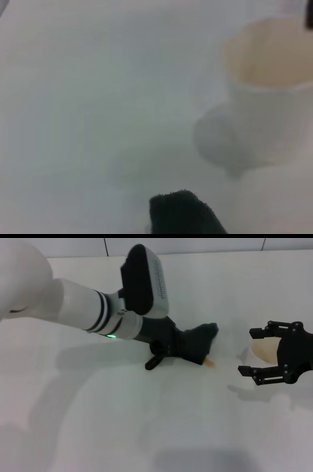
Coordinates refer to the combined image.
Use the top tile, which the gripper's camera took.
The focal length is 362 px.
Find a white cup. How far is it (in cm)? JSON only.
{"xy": [265, 98], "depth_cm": 20.8}
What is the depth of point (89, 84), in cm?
38.6
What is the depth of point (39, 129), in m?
0.362
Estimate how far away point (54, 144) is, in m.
0.342
